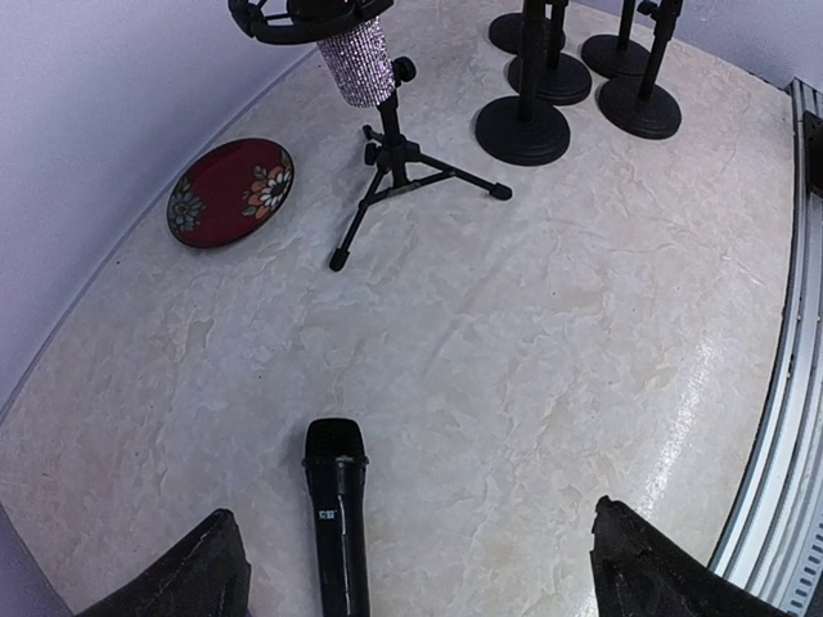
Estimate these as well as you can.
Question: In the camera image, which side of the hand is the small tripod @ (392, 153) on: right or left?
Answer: left

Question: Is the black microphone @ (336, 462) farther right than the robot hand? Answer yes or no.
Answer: no

